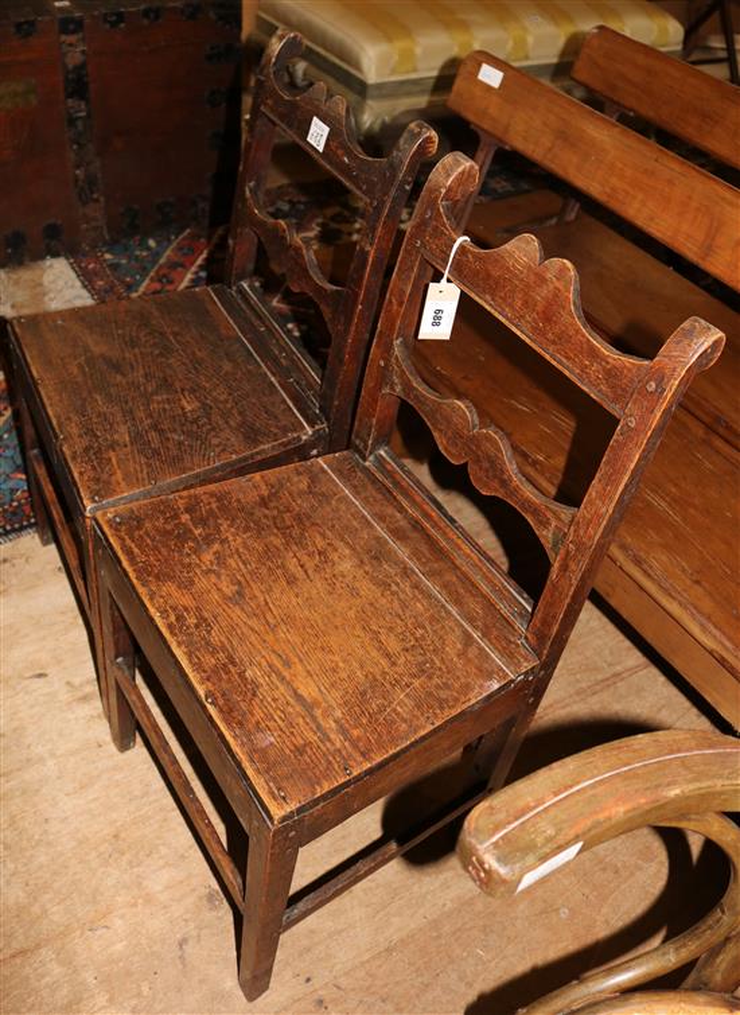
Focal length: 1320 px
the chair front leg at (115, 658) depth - 1.71 m
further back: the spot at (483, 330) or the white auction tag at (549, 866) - the spot at (483, 330)
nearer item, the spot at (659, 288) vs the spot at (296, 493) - the spot at (296, 493)
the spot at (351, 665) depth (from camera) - 1.44 m
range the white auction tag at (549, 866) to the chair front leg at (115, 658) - 0.81 m
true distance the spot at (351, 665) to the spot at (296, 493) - 0.28 m
